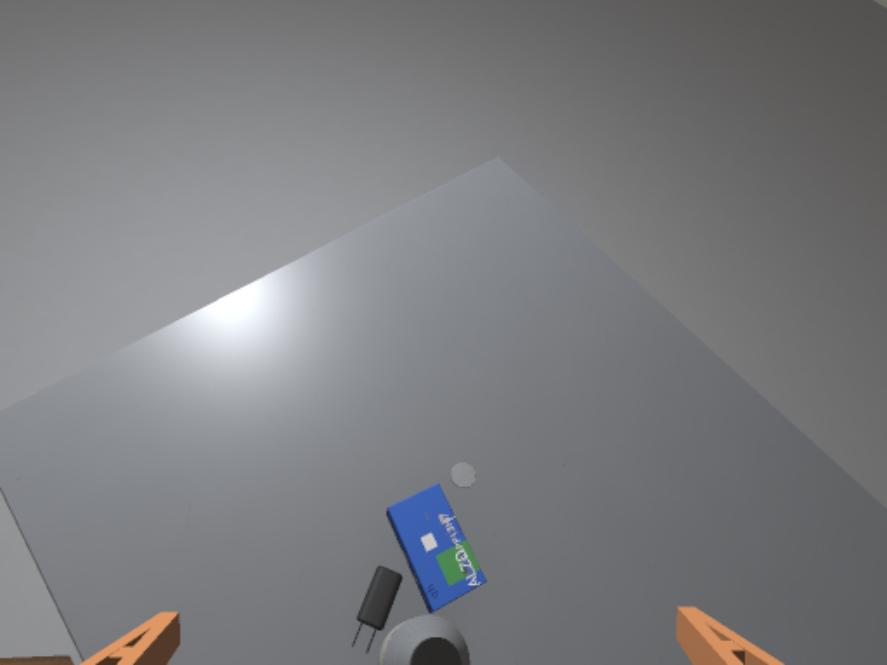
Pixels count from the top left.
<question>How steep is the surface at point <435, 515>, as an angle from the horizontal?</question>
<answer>0°.</answer>
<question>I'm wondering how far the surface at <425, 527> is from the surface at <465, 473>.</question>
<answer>8 centimetres.</answer>
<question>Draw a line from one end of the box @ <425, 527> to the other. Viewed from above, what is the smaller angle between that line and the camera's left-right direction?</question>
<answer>63°.</answer>
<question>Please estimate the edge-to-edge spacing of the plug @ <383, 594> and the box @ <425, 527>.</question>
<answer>1 centimetre.</answer>
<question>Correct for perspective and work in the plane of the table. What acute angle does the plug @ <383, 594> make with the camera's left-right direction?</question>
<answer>69°.</answer>
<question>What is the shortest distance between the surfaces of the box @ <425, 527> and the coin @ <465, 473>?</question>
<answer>2 centimetres.</answer>
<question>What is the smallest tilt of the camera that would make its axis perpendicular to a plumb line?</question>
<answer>59°.</answer>
